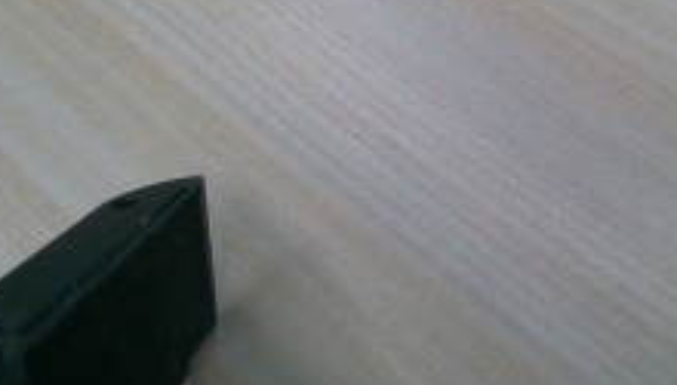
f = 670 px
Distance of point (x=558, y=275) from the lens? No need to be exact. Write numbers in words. four inches
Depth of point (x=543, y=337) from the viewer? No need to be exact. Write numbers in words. four inches
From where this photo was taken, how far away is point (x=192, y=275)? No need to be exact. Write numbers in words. three inches
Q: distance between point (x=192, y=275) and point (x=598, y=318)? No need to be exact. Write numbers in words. two inches
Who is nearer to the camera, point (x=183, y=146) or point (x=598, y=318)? point (x=598, y=318)
